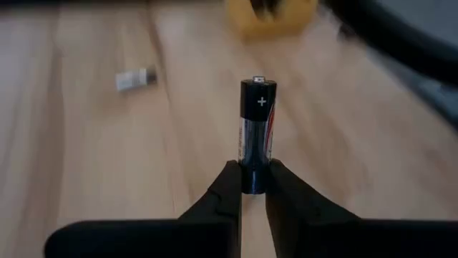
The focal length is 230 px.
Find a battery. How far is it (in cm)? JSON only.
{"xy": [258, 89], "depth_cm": 8.5}
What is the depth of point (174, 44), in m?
0.351
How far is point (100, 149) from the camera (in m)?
0.233
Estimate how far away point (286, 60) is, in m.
0.349
